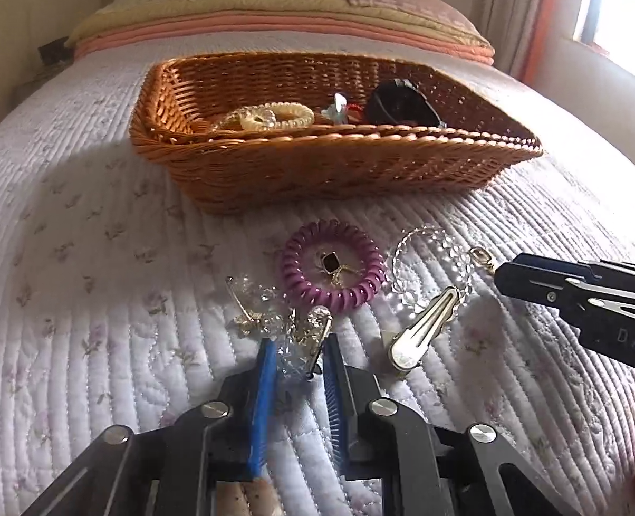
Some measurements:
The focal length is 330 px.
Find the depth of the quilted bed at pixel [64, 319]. 119 mm
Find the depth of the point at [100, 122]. 270 mm
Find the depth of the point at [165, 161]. 120 mm
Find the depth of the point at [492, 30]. 1528 mm
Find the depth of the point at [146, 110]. 138 mm
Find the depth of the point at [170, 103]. 195 mm
